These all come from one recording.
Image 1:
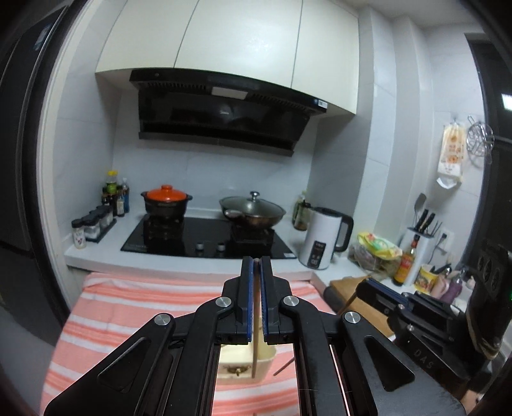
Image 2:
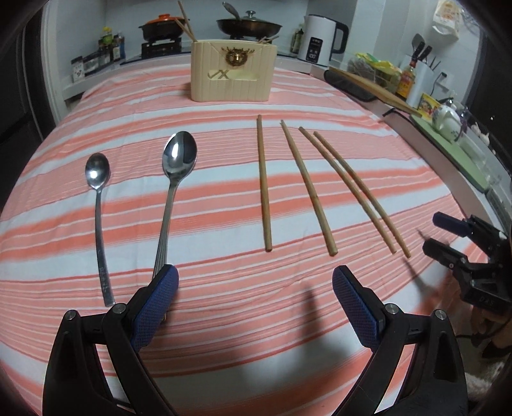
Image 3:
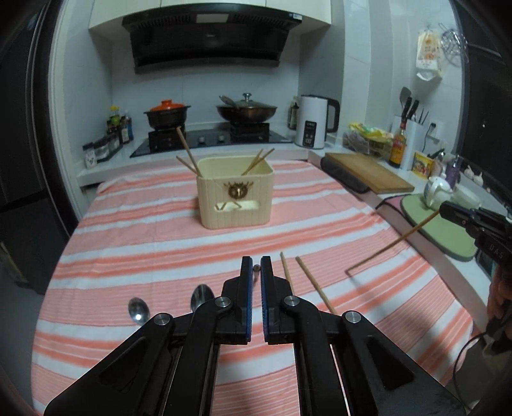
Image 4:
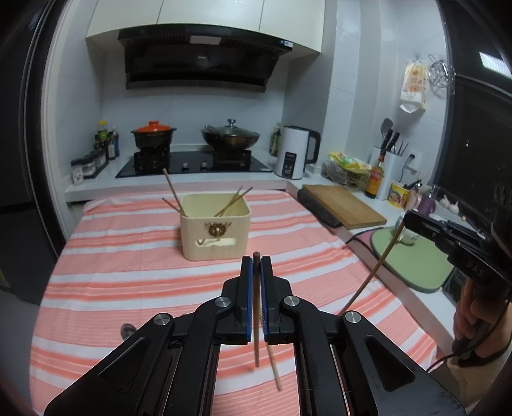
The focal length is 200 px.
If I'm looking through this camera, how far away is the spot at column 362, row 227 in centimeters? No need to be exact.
57 centimeters
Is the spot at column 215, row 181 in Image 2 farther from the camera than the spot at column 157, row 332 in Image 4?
Yes
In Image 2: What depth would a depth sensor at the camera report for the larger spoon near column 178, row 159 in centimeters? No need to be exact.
20 centimeters
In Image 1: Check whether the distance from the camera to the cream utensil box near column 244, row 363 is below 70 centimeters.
Yes
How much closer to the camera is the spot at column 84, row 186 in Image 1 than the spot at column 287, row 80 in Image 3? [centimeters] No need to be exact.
49 centimeters
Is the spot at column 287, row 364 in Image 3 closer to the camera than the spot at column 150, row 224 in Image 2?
No
